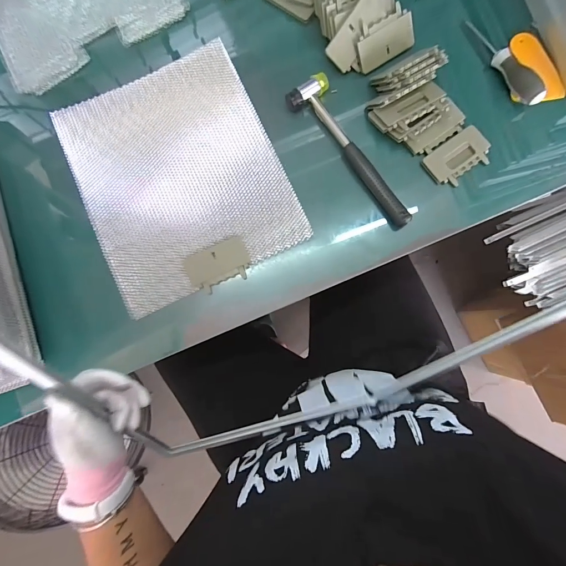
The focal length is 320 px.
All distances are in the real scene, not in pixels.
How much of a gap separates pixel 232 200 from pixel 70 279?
0.317 metres

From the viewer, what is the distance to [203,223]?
17.75 inches

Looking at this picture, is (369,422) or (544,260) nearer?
(369,422)

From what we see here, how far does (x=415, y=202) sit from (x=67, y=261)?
27.15 inches

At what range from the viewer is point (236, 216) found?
1.466 ft

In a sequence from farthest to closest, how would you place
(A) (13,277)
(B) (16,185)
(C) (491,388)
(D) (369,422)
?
(C) (491,388)
(B) (16,185)
(A) (13,277)
(D) (369,422)

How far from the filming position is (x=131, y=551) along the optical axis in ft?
1.099

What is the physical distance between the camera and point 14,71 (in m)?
0.460

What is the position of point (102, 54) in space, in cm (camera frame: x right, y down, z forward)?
(-51.2, -64.9, 90.0)

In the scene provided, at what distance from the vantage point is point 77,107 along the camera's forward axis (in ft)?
1.518

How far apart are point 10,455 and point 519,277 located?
118.4cm

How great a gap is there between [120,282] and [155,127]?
0.233 metres

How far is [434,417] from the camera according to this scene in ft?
0.877

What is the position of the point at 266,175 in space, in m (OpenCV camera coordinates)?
(-0.024, -0.152, 0.446)

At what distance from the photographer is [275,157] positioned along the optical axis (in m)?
0.444

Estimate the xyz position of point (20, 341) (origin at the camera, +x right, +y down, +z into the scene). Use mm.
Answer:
(-334, 75, 404)

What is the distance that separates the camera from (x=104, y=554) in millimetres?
325

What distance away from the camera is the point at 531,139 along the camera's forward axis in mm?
521

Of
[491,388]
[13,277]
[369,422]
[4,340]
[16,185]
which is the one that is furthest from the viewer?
[491,388]

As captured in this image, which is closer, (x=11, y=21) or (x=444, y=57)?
(x=444, y=57)

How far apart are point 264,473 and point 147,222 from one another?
35.2cm

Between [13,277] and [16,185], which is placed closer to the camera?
[13,277]

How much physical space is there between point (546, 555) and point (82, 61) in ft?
2.386
